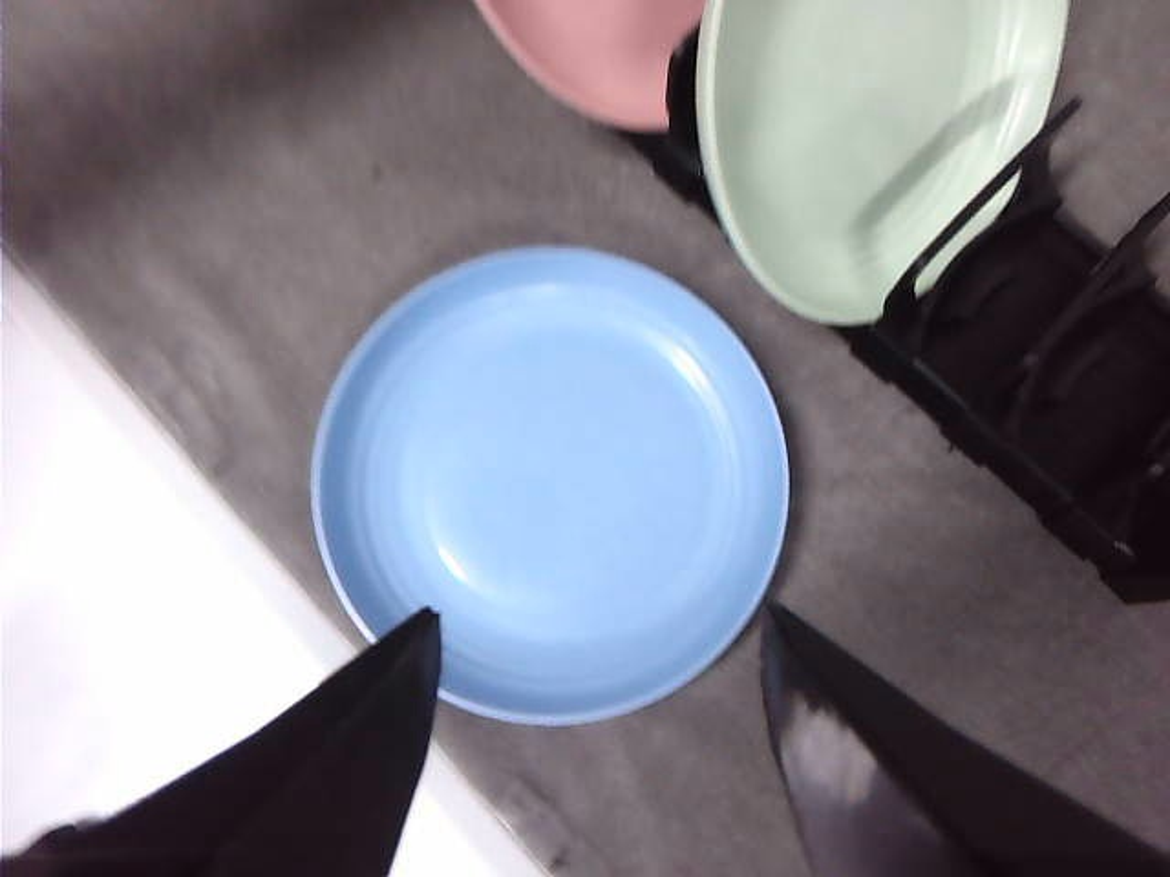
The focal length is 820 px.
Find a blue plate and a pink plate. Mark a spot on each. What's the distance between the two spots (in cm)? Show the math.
Blue plate: at (551, 464), depth ≈ 36.9 cm
Pink plate: at (598, 53), depth ≈ 37.1 cm
Offset in the image plane ≈ 18.6 cm
Depth offset = 37.1 − 36.9 = 0.2 cm
Straight-line distance = √(offset in the image plane² + depth offset²) = √(18.6² + 0.2²) = 18.6 cm
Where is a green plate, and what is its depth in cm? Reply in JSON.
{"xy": [860, 117], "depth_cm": 35.7}
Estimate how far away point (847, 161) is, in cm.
36.1
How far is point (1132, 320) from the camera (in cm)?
38.6
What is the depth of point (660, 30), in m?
0.397
